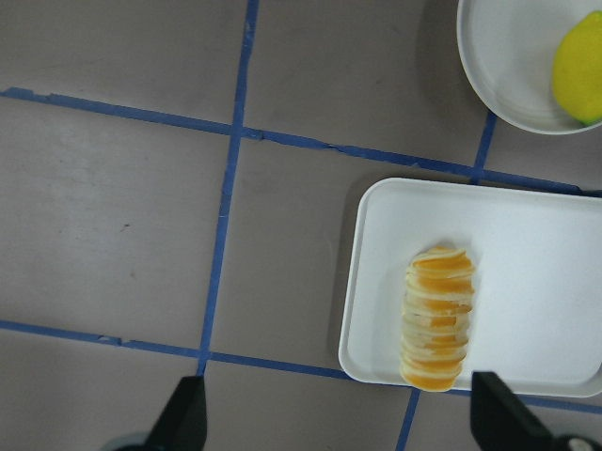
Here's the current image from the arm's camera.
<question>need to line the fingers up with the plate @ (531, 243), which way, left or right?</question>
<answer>Right.</answer>
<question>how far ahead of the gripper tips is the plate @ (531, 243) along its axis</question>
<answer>28.4 centimeters.</answer>
